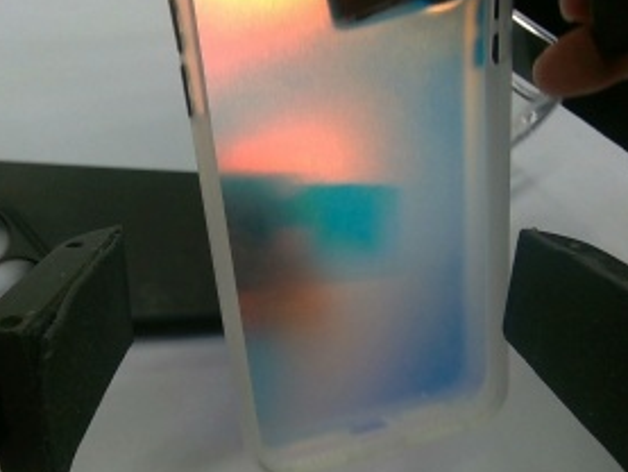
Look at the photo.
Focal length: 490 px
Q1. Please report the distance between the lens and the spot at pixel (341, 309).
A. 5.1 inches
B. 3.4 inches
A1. A. 5.1 inches

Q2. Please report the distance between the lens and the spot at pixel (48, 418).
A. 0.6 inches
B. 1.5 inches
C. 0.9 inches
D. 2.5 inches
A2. D. 2.5 inches

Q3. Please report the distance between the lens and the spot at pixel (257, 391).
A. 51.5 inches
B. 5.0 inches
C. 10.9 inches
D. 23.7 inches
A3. B. 5.0 inches

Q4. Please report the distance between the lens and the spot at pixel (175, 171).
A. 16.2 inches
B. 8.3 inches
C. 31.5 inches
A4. B. 8.3 inches

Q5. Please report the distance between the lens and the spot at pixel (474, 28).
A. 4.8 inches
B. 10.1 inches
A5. A. 4.8 inches

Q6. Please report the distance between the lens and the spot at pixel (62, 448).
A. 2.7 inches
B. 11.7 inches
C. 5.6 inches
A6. A. 2.7 inches

